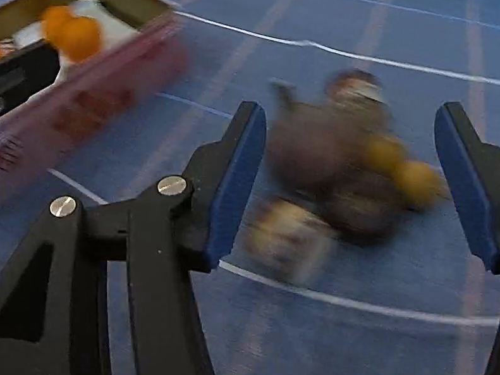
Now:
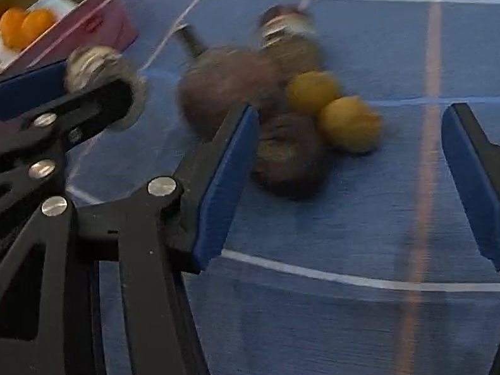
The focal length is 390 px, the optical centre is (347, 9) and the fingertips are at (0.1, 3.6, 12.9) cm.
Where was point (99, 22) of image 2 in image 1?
[158, 50]
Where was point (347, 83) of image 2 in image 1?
[409, 148]
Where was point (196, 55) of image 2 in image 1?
[290, 108]
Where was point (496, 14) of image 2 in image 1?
out of view
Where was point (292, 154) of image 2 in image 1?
[370, 208]
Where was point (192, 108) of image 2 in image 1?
[290, 163]
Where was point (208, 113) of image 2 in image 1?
[301, 167]
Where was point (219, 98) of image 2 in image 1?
[313, 153]
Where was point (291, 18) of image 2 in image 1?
[362, 84]
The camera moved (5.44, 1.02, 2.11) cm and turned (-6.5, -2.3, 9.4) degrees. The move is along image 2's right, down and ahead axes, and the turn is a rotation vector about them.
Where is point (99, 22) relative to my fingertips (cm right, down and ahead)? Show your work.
Match in image 1: (158, 50)
Lens distortion: too large to triangulate
Depth by eye ≈ 22.2 cm
Right of the camera ≈ -16.6 cm
Down from the camera ≈ 0.9 cm
From the fingertips = (right, down, depth) - fingertips = (-16.6, 0.9, 22.2) - (0.1, 3.6, 12.9) = (-16.7, -2.7, 9.3) cm
Between the fingers? no
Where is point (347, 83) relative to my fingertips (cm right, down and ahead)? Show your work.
Match in image 1: (409, 148)
Lens distortion: small
Without the rotation = (409, 148) rotated by (6.5, 2.3, -9.4) degrees = (441, 88)
Shift in x = 441 - 347 = 94 px
Pixels from centre = 441 - 347 = 94 px
Depth = (focal length * move right - pixels from centre * move ahead) / shift = (390 * 5.44 - 94 * 2.11) / 94 = (2121.6 - 198.34) / 94 = 1923.26 / 94 = 20.5 cm
Right of the camera = (x - centre x) * depth / focal length = (347 - 347) * 20.5 / 390 = 0.0 cm
Down from the camera = (y - centre y) * depth / focal length = (83 - 9) * 20.5 / 390 = 3.9 cm
From the fingertips = (right, down, depth) - fingertips = (0.0, 3.9, 20.5) - (0.1, 3.6, 12.9) = (-0.1, 0.3, 7.6) cm
Between the fingers? no
